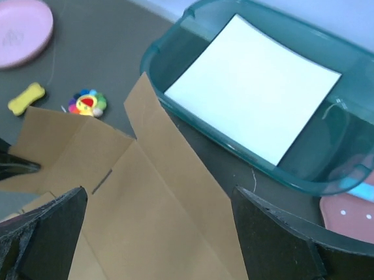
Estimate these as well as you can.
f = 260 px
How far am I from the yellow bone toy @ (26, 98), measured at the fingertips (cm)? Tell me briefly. Distance from the claw tips to the yellow bone toy @ (26, 98) is estimated at 44.7 cm.
